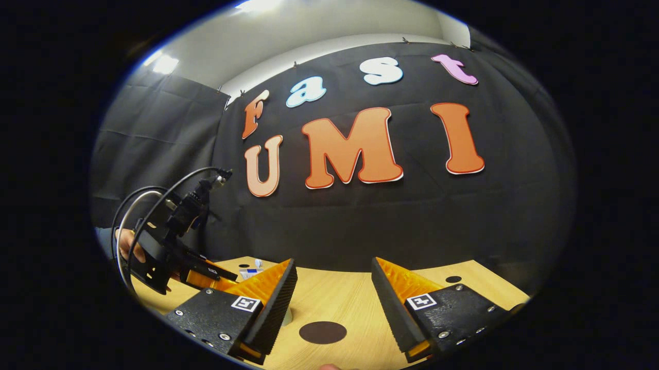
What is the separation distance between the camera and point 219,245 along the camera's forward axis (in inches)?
31.73

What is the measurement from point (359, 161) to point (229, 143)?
89.0 centimetres

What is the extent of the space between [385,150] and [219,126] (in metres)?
1.263

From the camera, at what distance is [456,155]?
405 millimetres

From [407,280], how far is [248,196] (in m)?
0.890

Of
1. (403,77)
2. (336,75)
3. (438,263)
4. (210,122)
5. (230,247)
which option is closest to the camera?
(438,263)

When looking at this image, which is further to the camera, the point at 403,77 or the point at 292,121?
the point at 292,121

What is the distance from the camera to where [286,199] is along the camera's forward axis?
70.7 centimetres

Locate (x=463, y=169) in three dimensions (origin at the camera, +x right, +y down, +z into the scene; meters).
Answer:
(0.412, -0.073, 0.394)

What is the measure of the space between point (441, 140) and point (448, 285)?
1.650 feet

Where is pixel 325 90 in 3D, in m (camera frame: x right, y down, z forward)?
(-0.034, -0.537, 0.653)

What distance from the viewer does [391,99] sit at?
20.09 inches

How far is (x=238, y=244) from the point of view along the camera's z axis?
30.80 inches

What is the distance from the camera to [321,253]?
612 mm

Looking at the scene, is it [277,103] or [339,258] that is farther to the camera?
[277,103]

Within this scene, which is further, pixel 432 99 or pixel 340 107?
pixel 340 107

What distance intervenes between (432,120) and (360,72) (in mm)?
432

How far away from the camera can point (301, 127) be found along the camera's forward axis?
0.688 meters

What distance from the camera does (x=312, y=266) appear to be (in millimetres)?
621

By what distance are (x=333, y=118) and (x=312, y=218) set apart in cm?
46.3

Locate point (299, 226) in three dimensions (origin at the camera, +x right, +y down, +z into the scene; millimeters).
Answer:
(-134, 170, 665)

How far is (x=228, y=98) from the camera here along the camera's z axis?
1045 millimetres

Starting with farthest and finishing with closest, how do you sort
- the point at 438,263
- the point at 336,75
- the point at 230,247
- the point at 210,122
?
the point at 210,122 > the point at 230,247 > the point at 336,75 > the point at 438,263
